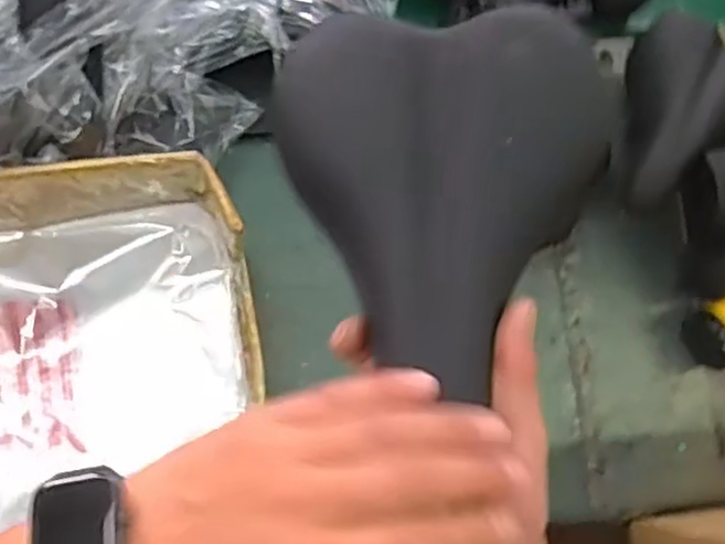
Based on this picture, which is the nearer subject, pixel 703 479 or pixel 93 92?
pixel 93 92

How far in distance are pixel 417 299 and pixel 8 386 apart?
0.527 meters

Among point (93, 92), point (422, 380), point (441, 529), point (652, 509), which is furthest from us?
point (652, 509)

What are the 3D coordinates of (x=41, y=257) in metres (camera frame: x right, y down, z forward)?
(-0.306, -0.012, 0.735)

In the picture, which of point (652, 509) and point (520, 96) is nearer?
point (520, 96)

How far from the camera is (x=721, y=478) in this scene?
887mm

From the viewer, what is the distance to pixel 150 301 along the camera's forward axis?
75.7 cm

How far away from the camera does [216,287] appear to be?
0.761m

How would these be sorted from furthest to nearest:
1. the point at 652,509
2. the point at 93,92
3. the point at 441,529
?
the point at 652,509 → the point at 93,92 → the point at 441,529

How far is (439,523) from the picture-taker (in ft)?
0.994

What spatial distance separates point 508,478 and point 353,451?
2.66 inches

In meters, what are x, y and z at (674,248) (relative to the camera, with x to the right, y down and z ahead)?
(0.338, -0.022, 0.890)

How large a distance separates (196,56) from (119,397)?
338 mm

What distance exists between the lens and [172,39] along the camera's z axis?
748mm

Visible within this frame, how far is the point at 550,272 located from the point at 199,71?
0.440m

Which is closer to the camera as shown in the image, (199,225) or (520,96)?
(520,96)

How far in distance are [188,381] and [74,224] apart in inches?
7.35

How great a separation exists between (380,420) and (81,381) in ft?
1.675

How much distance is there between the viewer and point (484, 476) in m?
0.316

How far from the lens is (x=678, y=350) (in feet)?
2.934

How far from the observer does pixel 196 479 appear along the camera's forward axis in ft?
1.034

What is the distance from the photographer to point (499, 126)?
1.223ft

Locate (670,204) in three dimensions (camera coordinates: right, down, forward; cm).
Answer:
(32.1, -6.7, 86.1)
